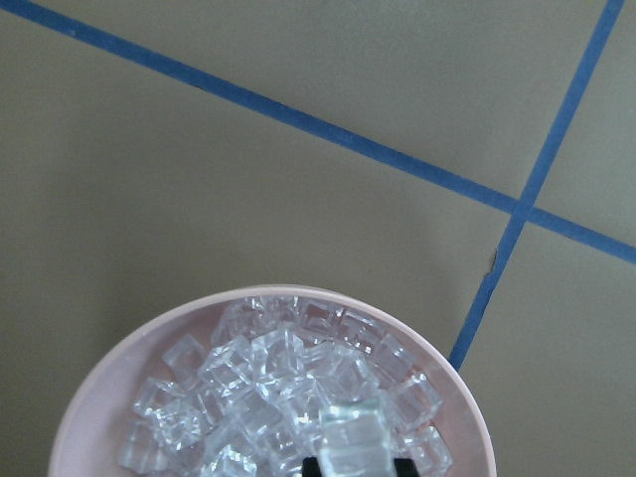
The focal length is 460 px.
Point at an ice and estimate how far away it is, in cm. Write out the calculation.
Position in the image: (184, 358)
Edges: (174, 375), (202, 346)
Apparent span = √((202 − 174)² + (375 − 346)²) = 40 px
True span ≈ 2.2 cm
Depth = focal length × true span / apparent span = 460 × 2.2 / 40 = 25.3 cm
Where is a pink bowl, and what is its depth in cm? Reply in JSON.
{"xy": [91, 431], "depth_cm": 22.2}
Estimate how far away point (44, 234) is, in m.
0.28
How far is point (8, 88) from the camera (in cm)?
26.8
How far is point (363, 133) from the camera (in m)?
0.28
